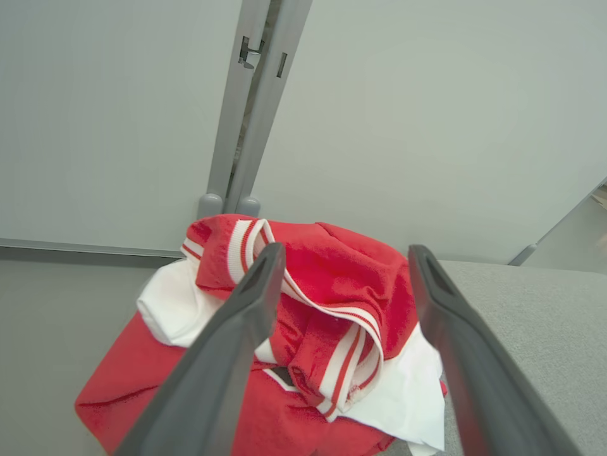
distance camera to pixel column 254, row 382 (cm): 18
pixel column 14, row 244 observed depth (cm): 57
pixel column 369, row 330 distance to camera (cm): 17
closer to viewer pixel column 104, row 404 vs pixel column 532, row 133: pixel column 104, row 404
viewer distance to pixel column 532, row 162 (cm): 69
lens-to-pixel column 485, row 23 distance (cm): 45
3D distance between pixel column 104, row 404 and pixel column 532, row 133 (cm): 82
